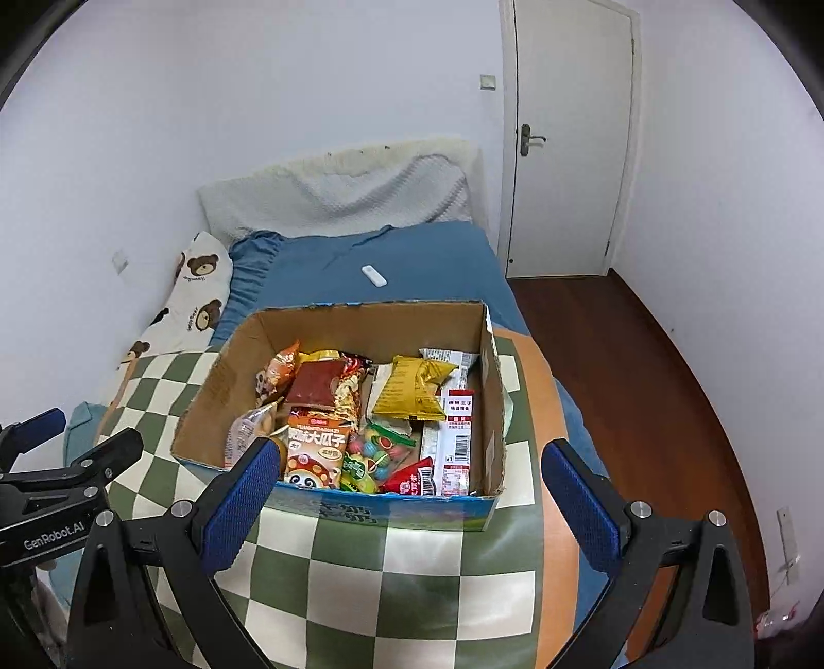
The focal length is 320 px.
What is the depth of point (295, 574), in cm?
26.4
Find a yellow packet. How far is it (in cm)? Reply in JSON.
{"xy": [412, 389], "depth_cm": 33.9}
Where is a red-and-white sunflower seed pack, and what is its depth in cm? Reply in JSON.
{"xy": [316, 447], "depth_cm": 32.1}
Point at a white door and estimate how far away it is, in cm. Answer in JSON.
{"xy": [567, 139], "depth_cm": 122.0}
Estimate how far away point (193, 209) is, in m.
1.274
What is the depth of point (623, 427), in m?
1.121
